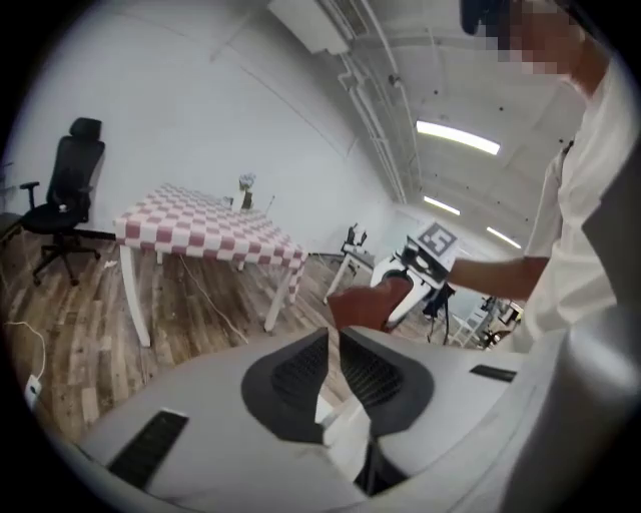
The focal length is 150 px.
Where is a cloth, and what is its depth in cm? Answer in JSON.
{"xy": [366, 307], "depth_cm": 19.8}
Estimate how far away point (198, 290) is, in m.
1.01
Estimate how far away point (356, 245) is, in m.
3.62
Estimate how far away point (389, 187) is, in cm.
387.9
